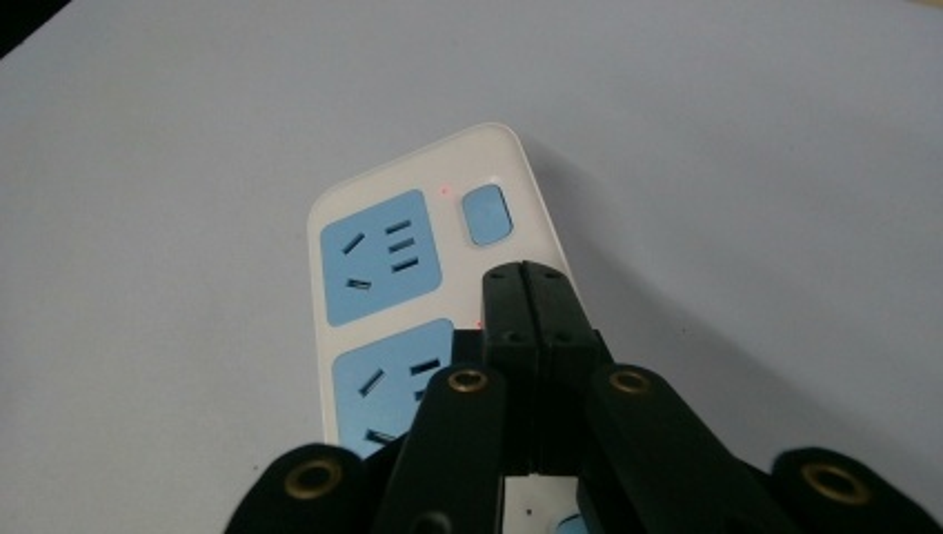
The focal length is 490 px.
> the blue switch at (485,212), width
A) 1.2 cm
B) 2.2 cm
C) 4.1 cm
A) 1.2 cm
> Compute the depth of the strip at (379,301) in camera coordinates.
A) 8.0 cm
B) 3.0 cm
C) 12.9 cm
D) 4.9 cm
C) 12.9 cm
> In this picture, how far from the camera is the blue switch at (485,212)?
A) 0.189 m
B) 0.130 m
B) 0.130 m
